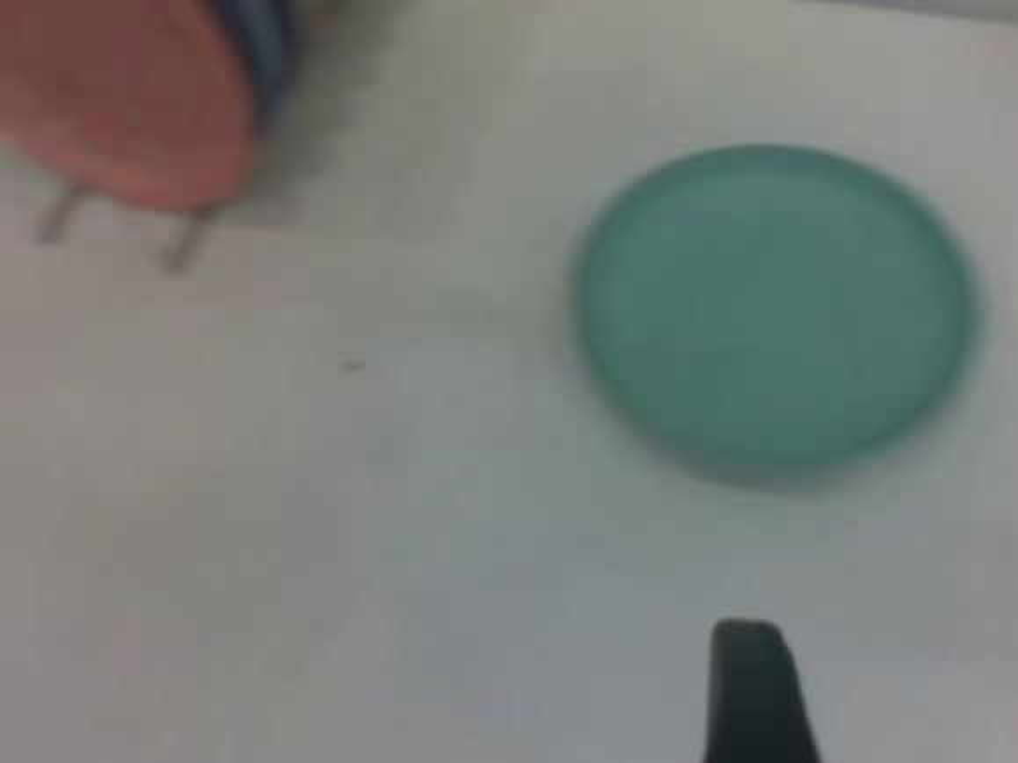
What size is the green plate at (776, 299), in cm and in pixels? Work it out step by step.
Real span: about 19.3 cm
Edges: (579, 310), (973, 310)
Apparent span = 973 - 579 = 394 px
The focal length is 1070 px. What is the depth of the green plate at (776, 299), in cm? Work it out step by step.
Depth = focal length * real span / apparent span = 1070 * 19.3 / 394 = 52.4 cm
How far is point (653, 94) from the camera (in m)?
0.641
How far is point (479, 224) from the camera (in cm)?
60.0
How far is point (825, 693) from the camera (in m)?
0.447
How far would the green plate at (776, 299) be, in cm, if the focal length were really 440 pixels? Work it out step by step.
Depth = focal length * real span / apparent span = 440 * 19.3 / 394 = 21.6 cm
